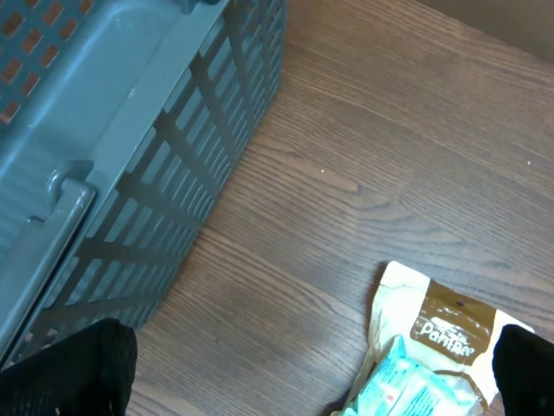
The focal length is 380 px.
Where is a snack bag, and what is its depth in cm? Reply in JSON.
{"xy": [436, 328], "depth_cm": 35.1}
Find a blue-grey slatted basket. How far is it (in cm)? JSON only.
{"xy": [107, 93], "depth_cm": 42.0}
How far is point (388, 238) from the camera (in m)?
0.412
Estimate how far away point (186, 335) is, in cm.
38.9
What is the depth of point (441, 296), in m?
0.363
